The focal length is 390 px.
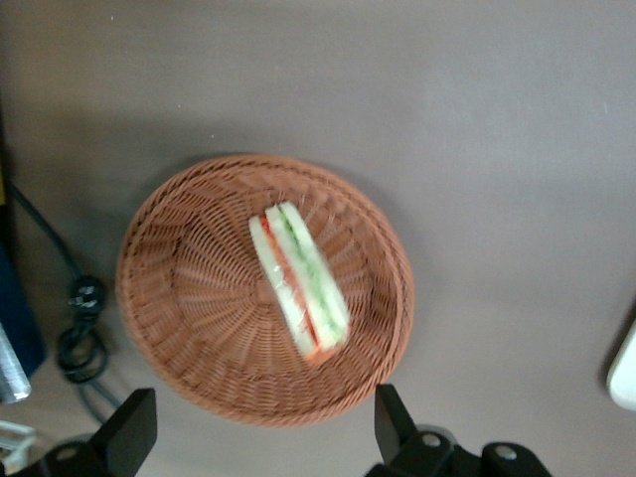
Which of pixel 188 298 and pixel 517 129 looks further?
pixel 188 298

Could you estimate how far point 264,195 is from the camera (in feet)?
1.252

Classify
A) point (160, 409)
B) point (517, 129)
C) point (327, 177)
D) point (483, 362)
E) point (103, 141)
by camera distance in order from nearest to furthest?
point (327, 177) < point (517, 129) < point (103, 141) < point (483, 362) < point (160, 409)

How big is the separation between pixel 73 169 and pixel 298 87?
0.253 m

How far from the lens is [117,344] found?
470 mm

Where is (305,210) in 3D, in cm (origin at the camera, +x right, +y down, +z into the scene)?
(-1.5, -3.3, 38.6)

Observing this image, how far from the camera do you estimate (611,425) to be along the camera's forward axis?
0.460m

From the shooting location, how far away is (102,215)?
417 millimetres

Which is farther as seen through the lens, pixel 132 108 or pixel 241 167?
pixel 132 108

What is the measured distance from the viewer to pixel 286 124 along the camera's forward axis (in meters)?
0.375

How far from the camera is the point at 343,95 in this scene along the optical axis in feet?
1.191

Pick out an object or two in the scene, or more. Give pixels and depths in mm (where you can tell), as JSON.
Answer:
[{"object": "black cable", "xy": [79, 309]}, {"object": "sandwich", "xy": [298, 280], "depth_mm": 324}]

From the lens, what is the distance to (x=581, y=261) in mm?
399

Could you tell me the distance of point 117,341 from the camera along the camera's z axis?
18.44 inches

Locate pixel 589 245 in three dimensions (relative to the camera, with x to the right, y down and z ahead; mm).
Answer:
(276, 3, 393)

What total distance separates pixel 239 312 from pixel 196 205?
0.126 m

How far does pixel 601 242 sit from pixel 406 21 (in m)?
0.292

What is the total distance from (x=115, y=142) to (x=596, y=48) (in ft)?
1.508
